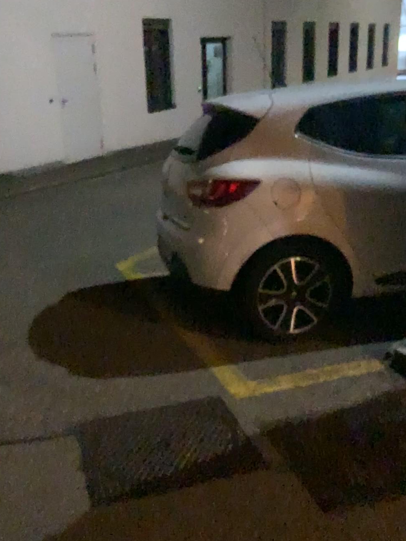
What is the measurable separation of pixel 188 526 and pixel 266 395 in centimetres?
108

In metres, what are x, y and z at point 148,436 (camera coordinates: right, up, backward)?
(-0.24, -0.73, -2.93)

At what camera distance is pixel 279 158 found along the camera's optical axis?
3640mm

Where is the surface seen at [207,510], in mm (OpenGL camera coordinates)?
(16, -860, -2365)

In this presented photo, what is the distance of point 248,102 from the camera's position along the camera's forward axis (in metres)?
3.90

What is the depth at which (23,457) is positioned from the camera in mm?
2790

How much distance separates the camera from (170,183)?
4062mm

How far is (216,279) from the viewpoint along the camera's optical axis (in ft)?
12.0

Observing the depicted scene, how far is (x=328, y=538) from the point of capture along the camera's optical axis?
7.15 feet

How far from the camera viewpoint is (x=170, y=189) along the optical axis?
4.08 m

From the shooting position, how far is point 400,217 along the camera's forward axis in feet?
12.4

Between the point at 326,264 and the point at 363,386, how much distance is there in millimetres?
803

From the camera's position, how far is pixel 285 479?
2.52m

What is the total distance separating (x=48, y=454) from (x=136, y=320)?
166cm

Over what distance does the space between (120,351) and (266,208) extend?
118 centimetres

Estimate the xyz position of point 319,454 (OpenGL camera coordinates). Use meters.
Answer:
(0.47, -0.74, -2.68)

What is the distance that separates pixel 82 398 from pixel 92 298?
1611 mm
